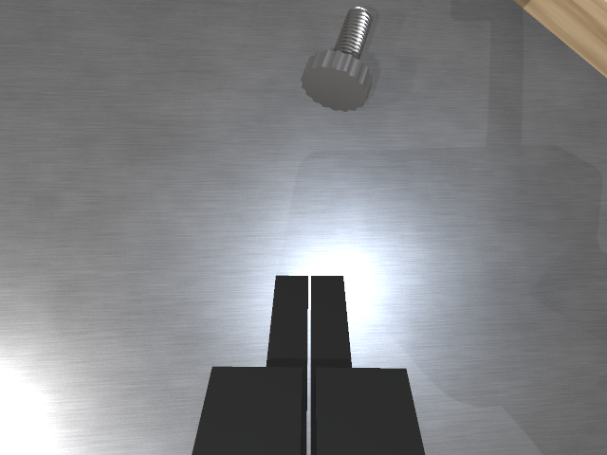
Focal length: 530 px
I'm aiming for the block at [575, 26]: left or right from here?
right
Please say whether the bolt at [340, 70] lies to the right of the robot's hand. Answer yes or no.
yes
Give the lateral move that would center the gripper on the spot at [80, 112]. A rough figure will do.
left: 13 cm
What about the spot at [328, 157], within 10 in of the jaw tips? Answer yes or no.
yes
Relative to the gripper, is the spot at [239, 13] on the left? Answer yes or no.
yes
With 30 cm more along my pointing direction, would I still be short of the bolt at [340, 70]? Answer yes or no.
no
